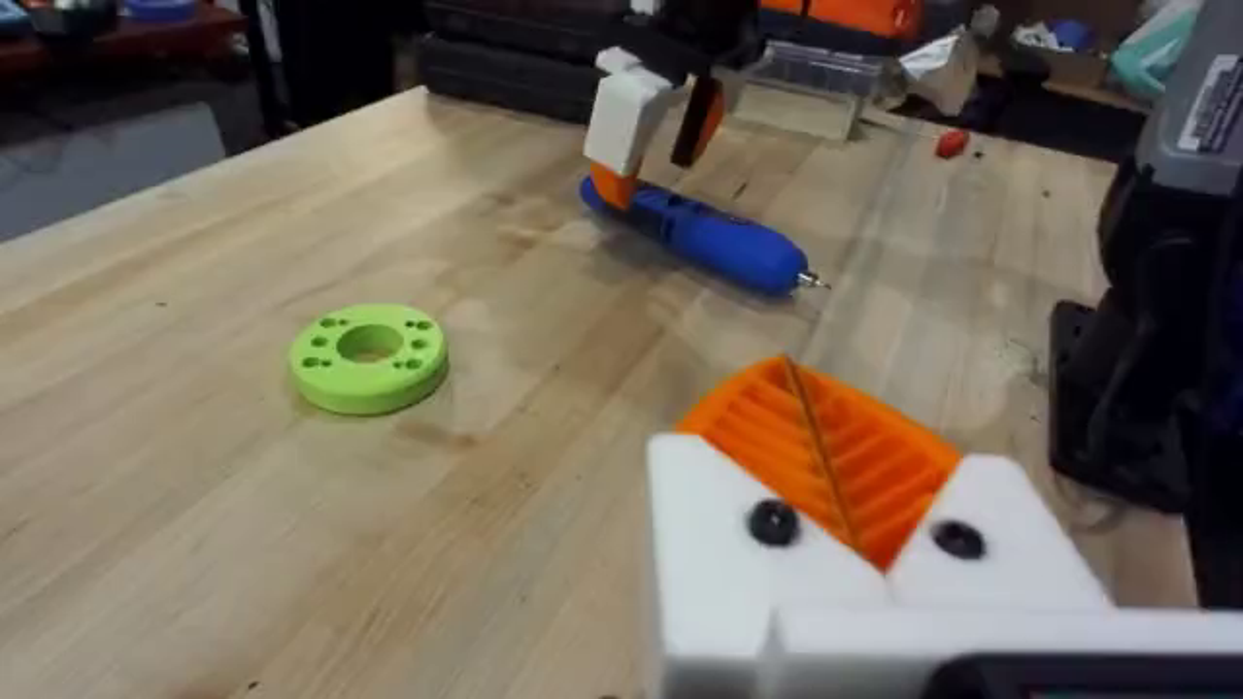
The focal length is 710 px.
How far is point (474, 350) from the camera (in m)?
0.458
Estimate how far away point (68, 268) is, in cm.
49.8
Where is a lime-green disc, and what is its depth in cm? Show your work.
Position in the image: (369, 356)
Edge pixels: (288, 360), (447, 360)
Size in the image = 447 − 288 = 159 px
True size ≈ 9.0 cm
Depth = focal length × true size ÷ size in the image = 710 × 9.0 ÷ 159 = 40.2 cm
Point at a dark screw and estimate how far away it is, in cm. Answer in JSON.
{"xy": [773, 517], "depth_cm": 13.4}
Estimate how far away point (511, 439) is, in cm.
39.8
